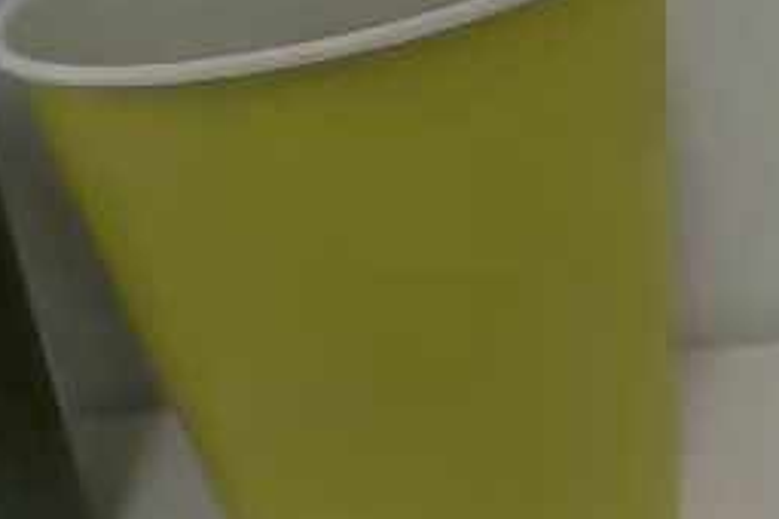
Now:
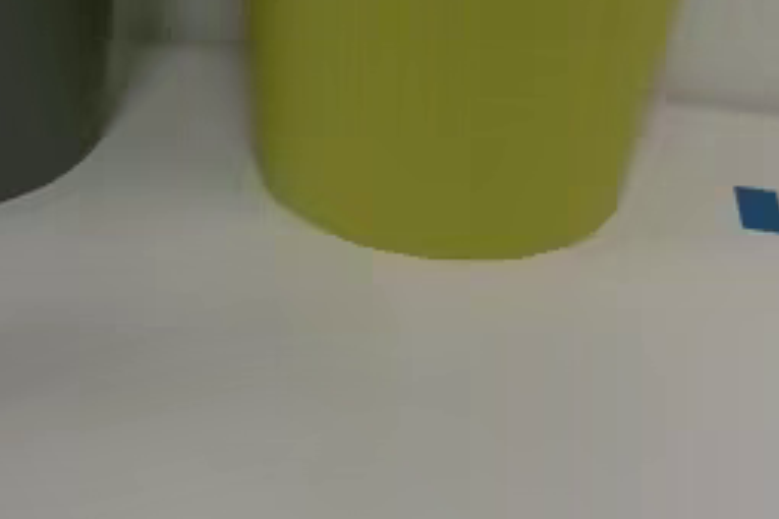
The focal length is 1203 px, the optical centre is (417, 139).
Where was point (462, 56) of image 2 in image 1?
[429, 494]
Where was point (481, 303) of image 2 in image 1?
out of view
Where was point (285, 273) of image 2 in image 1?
out of view
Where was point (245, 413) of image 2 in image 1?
out of view
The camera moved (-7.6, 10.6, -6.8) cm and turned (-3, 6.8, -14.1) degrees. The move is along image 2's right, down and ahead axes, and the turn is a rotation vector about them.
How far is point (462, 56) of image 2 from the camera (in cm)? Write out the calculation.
Same point in image 1: (429, 494)
Lens distortion: small
Corrected for the turn = (429, 494) rotated by (3, -6.8, 14.1) degrees = (209, 405)
Disparity in y = 405 - 56 = 349 px
Pixels from centre = 405 - 139 = 266 px
Depth = (focal length * move down - pixels from centre * move ahead) / disparity = (1203 * 10.6 - 266 * (-6.8)) / 349 = (12751.8 - (-1808.8)) / 349 = 14560.6 / 349 = 41.7 cm
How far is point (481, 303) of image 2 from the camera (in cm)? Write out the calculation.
Same point in image 1: out of view, so can't triangulate
Depth by eye: about 43.2 cm
